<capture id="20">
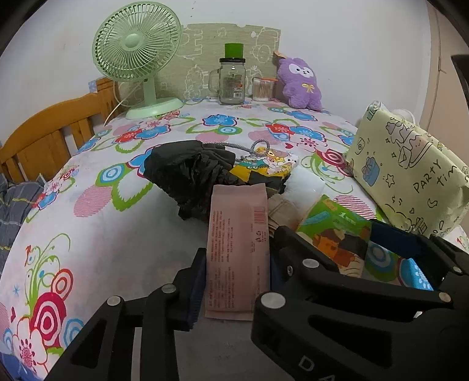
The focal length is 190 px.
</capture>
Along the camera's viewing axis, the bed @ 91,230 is five inches out.
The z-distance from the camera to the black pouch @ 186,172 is five inches.
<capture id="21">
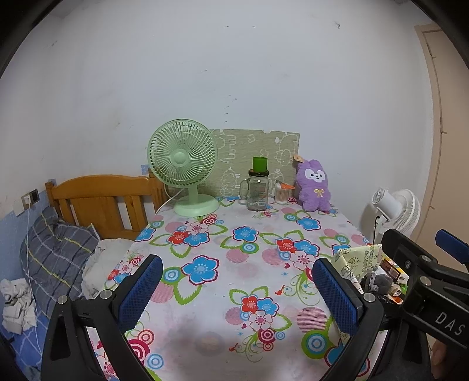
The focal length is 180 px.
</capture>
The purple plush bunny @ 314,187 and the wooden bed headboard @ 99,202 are forty inches apart.
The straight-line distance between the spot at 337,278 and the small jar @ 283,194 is twenty-five inches.
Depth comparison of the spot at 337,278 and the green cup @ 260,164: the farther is the green cup @ 260,164.
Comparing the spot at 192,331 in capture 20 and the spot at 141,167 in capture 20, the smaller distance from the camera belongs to the spot at 192,331 in capture 20.
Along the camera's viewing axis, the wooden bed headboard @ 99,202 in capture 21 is twenty-nine inches out.
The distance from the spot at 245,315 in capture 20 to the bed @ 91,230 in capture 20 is six inches.
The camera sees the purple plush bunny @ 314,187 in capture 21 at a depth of twenty-five inches.
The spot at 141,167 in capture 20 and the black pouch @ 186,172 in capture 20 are five inches apart.
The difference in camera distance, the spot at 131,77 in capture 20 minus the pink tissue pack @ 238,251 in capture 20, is nine inches.
